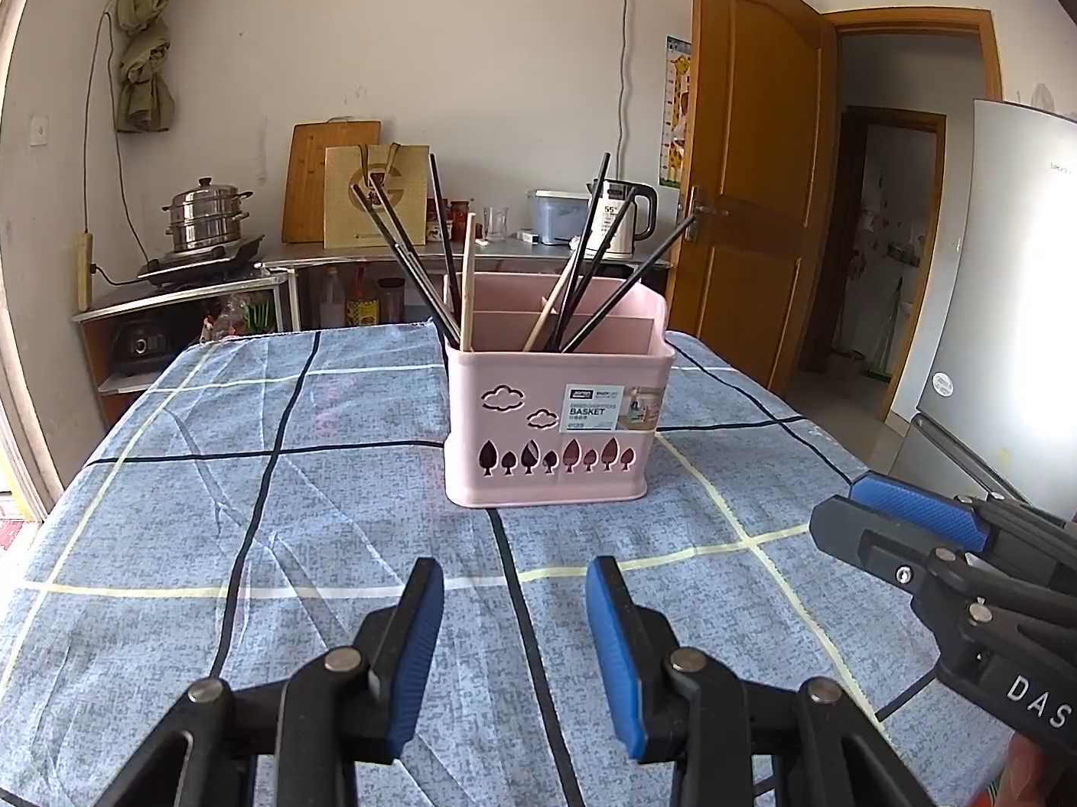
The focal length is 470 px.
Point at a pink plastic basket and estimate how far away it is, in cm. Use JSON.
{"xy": [541, 429], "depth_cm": 29.8}
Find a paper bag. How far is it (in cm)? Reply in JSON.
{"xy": [393, 166], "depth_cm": 115.5}
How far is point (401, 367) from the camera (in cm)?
50.1
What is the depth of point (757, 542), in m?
0.293
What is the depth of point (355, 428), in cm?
38.7
